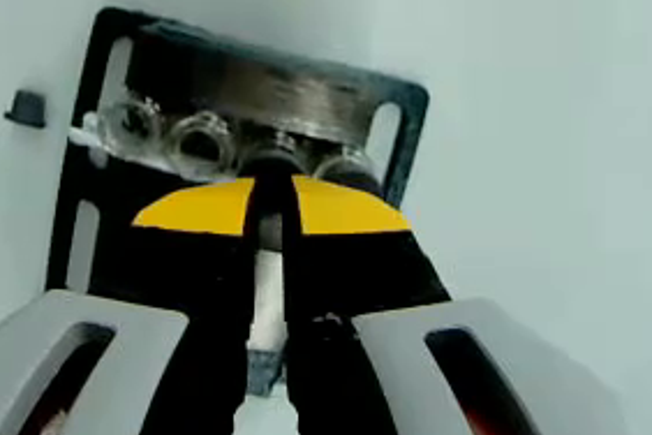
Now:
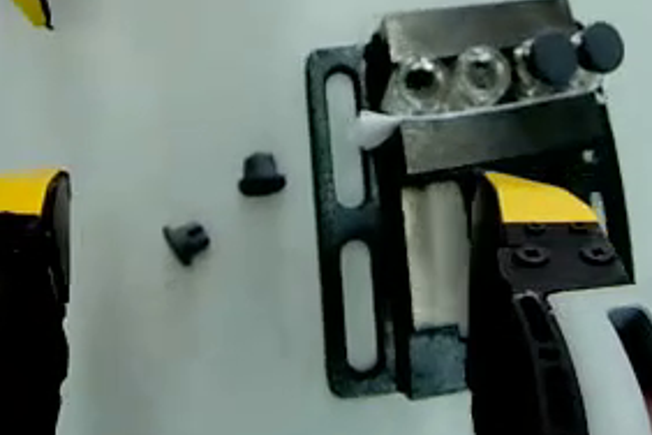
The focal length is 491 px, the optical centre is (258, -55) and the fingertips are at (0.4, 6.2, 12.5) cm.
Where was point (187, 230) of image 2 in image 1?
out of view
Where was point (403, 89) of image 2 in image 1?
[114, 117]
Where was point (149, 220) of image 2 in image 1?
out of view
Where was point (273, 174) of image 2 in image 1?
[34, 117]
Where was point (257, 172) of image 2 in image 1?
[19, 110]
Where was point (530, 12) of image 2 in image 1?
[313, 94]
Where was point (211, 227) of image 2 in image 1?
out of view
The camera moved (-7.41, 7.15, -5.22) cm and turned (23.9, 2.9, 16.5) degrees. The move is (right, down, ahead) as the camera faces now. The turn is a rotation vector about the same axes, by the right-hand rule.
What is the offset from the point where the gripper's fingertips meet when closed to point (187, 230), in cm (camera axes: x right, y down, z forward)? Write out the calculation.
Match in image 1: out of view, so can't triangulate
Depth by eye ≈ 16.7 cm
Right of the camera ≈ -2.8 cm
Down from the camera ≈ 11.1 cm
From the fingertips = (right, down, depth) − fingertips = (-2.8, 11.1, 16.7) − (0.4, 6.2, 12.5) = (-3.2, 4.9, 4.2) cm
Between the fingers? no
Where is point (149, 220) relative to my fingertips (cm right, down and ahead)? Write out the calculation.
Match in image 1: out of view, so can't triangulate
Depth by eye ≈ 17.9 cm
Right of the camera ≈ -4.6 cm
Down from the camera ≈ 11.5 cm
From the fingertips = (right, down, depth) − fingertips = (-4.6, 11.5, 17.9) − (0.4, 6.2, 12.5) = (-5.0, 5.3, 5.4) cm
Between the fingers? no
